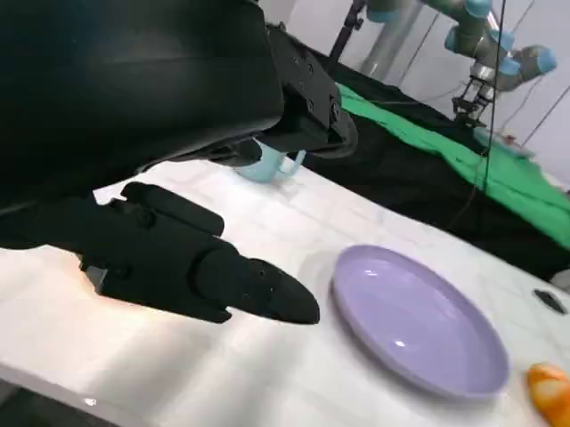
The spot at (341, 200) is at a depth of 592 mm.
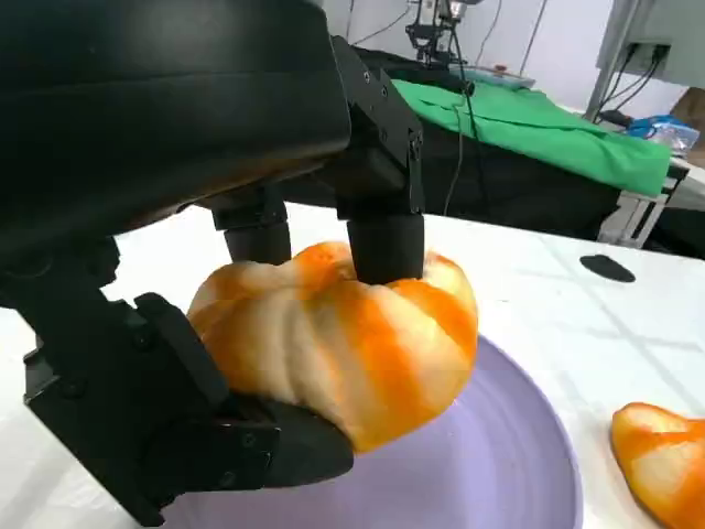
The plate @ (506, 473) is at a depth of 201 mm.
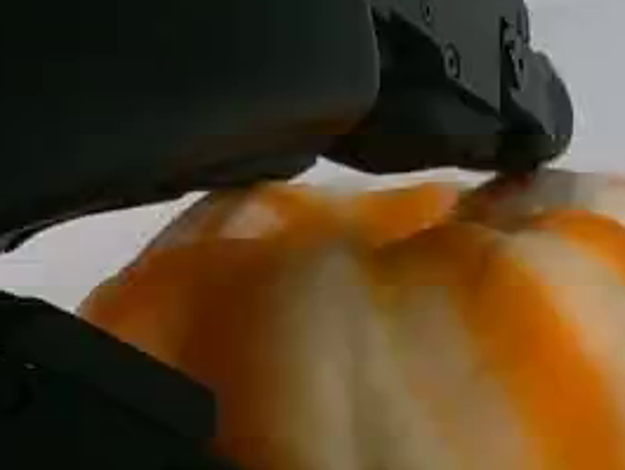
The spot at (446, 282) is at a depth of 133 mm.
